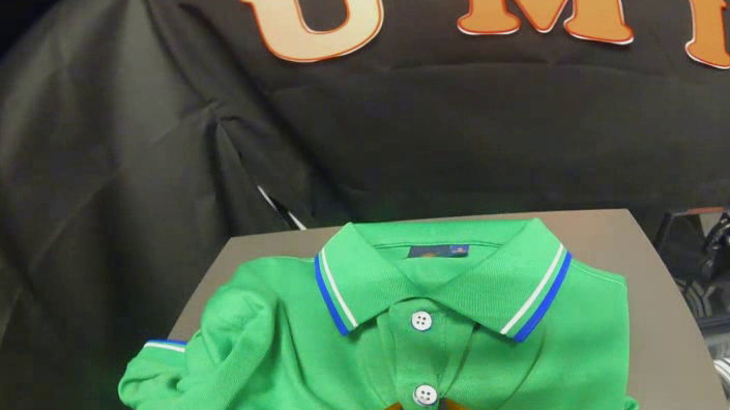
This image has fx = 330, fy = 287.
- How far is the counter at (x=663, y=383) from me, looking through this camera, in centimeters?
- It's roughly 10.3 cm from the lens.
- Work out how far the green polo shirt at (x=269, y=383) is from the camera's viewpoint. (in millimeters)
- About 161 mm from the camera.
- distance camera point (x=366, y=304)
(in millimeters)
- I'd estimate 179 mm.
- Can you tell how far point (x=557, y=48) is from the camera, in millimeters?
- Close to 528 mm.
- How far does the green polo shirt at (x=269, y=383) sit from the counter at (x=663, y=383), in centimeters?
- About 23.6 cm.
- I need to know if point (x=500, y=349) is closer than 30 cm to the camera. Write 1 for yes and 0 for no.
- 1
